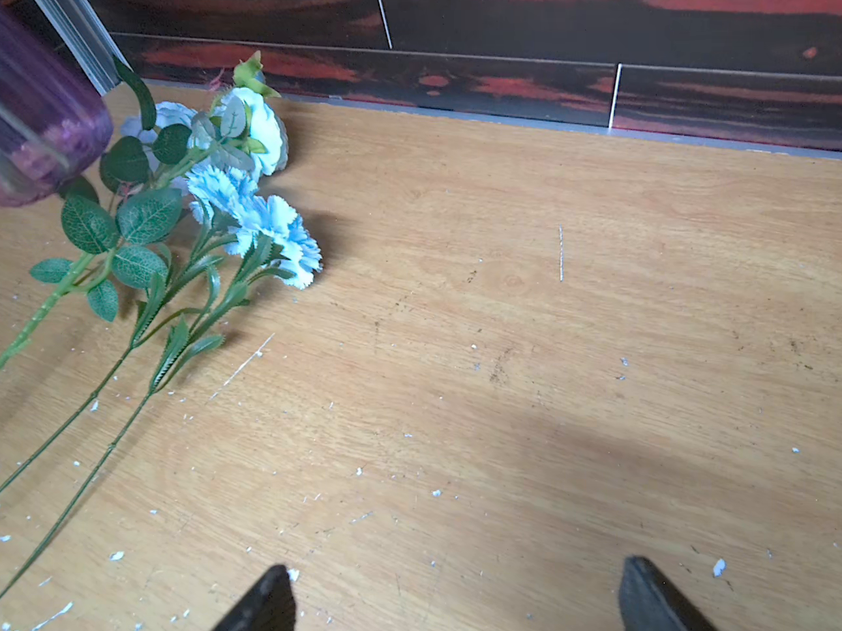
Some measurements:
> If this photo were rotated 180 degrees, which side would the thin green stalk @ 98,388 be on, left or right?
Right
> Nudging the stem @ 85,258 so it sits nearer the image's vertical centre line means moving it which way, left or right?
Right
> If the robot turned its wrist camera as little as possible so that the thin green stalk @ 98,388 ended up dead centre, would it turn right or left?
Left
